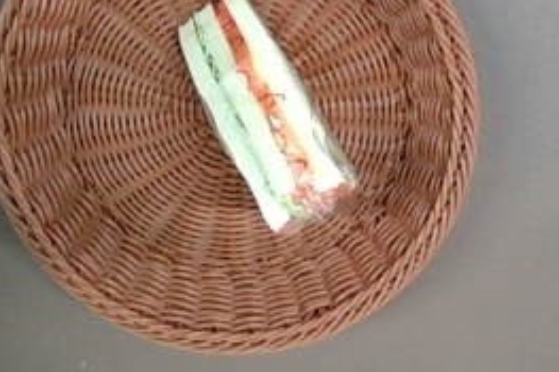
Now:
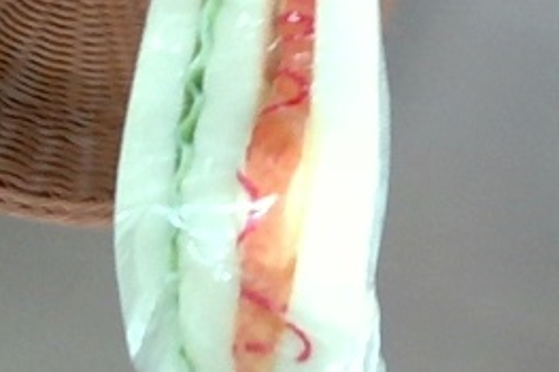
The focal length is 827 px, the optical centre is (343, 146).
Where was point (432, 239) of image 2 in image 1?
[556, 300]
